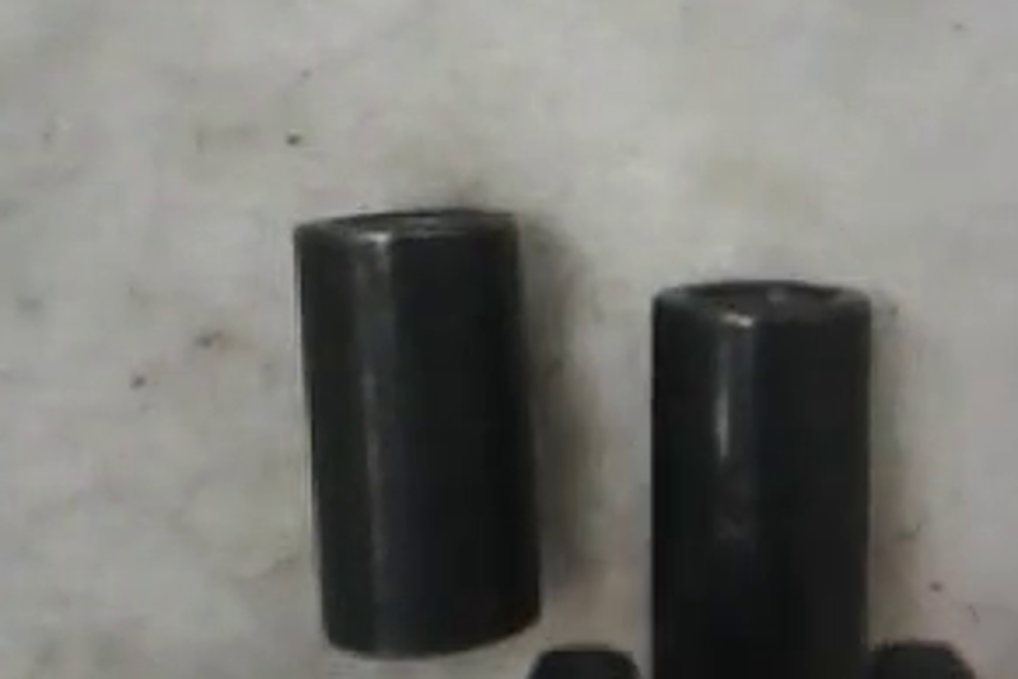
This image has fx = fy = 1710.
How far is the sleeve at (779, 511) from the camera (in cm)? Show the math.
Physical span: about 1.7 cm
Edges: (652, 511), (869, 511)
Span in pixels = 869 - 652 = 217 px
Distance = focal length * physical span / span in pixels = 1710 * 1.7 / 217 = 13.4 cm
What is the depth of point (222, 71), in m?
0.144
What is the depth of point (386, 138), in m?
0.144
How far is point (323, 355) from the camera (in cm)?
13.0
